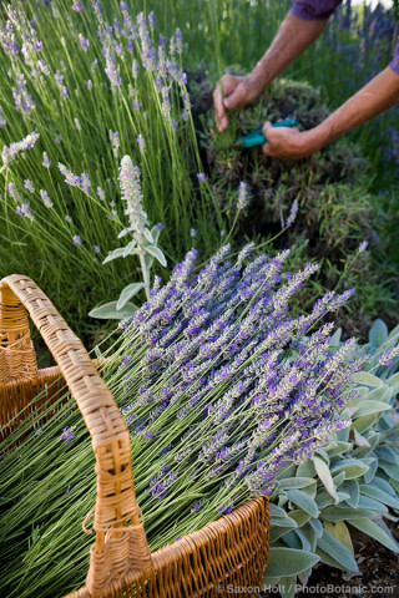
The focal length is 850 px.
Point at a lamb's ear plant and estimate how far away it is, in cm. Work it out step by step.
Location: (134, 246)
Edges: (126, 317), (130, 157)
Size in the image = sqrt((130 - 126)^2 + (317 - 157)^2) = 160 px
Actual size: about 28.6 cm
Distance from the camera = focal length * actual size / size in the image = 850 * 28.6 / 160 = 151.9 cm
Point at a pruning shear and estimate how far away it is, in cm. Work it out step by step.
Location: (259, 136)
Edges: (233, 145), (296, 120)
Size in the image = sqrt((296 - 233)^2 + (145 - 120)^2) = 68 px
Actual size: about 14.3 cm
Distance from the camera = focal length * actual size / size in the image = 850 * 14.3 / 68 = 178.8 cm
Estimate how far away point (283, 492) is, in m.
1.401
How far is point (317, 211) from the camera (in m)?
1.838
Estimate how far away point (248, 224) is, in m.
1.901
